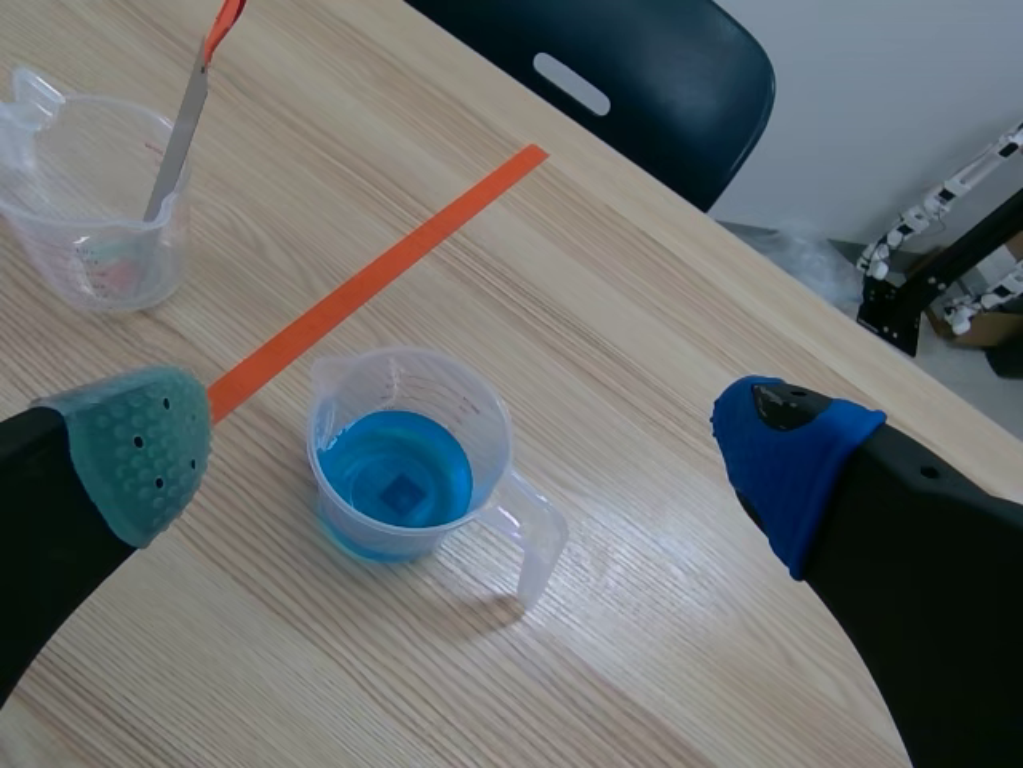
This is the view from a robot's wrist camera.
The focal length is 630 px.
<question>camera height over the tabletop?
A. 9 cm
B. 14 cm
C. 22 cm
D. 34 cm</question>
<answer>D</answer>
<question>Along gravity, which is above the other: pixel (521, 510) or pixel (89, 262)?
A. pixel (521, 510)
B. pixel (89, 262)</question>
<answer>A</answer>
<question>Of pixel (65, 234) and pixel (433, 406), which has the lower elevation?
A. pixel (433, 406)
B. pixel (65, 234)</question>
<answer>A</answer>
